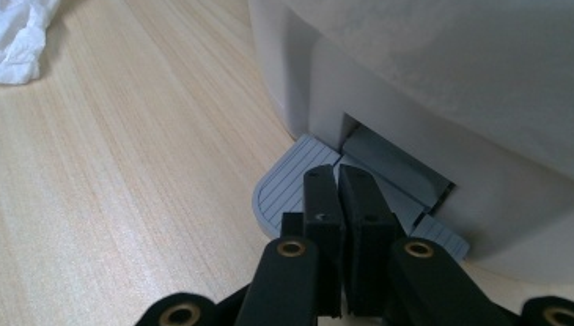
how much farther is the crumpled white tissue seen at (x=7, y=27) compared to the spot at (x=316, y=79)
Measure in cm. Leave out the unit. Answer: 7.4
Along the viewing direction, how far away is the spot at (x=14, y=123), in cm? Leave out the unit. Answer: 14.7
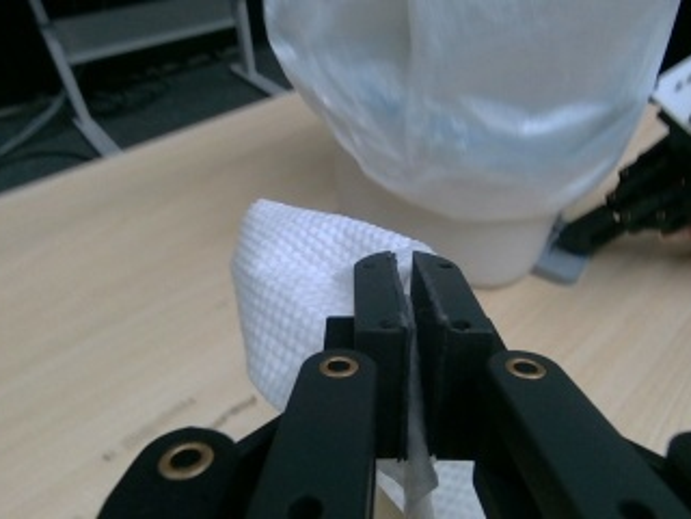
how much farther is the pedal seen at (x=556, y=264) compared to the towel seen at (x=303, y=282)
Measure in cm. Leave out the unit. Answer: 22.1
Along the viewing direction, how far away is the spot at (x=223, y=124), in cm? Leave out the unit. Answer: 54.6
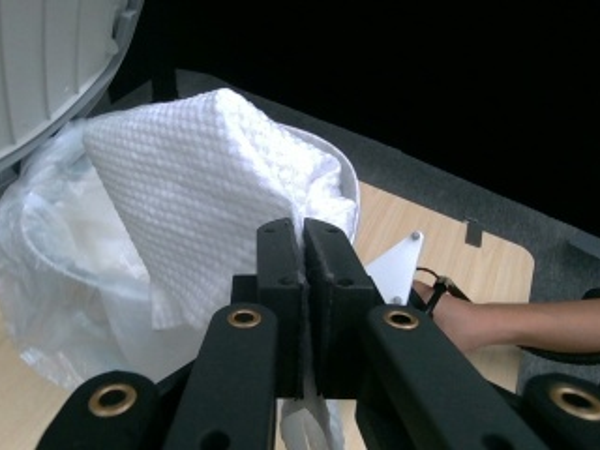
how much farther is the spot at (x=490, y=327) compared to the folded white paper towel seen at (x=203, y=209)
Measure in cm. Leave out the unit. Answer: 27.9
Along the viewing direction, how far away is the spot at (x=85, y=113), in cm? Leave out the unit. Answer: 29.1
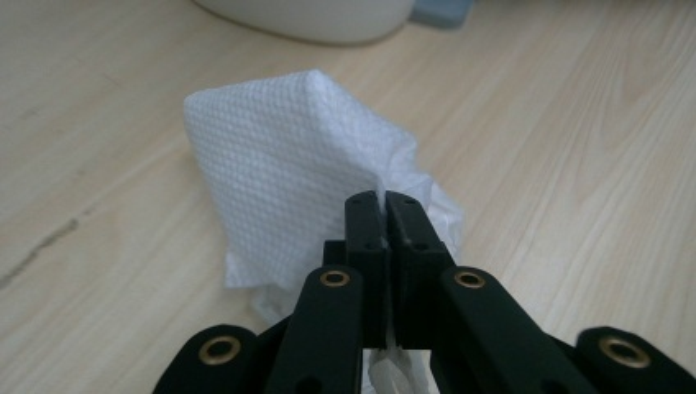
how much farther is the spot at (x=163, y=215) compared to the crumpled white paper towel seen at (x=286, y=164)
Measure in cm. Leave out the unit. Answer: 4.0
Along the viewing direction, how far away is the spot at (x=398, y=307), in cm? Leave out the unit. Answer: 8.1
